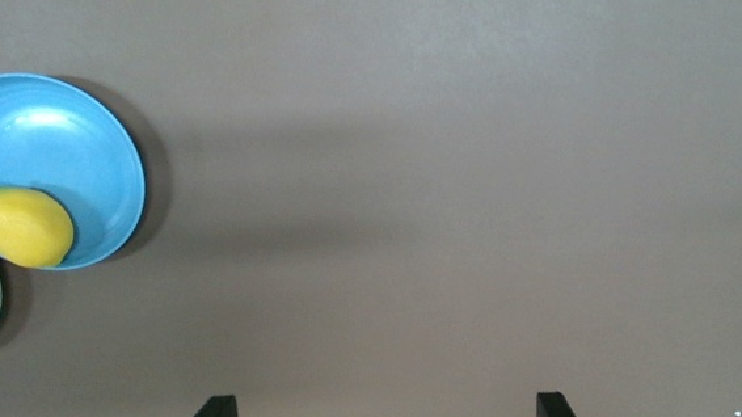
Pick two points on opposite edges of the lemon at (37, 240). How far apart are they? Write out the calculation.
Physical size ≈ 7.6 cm
Edge pixels: (37, 190), (37, 268)
Size in the image = 268 - 190 = 78 px
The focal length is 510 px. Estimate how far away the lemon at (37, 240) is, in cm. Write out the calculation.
Depth = focal length * physical size / size in the image = 510 * 7.6 / 78 = 49.7 cm
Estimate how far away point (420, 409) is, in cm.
62.1
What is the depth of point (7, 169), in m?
0.509
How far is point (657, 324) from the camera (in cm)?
61.0
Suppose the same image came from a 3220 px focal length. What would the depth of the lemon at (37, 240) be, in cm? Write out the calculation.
Depth = focal length * physical size / size in the image = 3220 * 7.6 / 78 = 313.7 cm
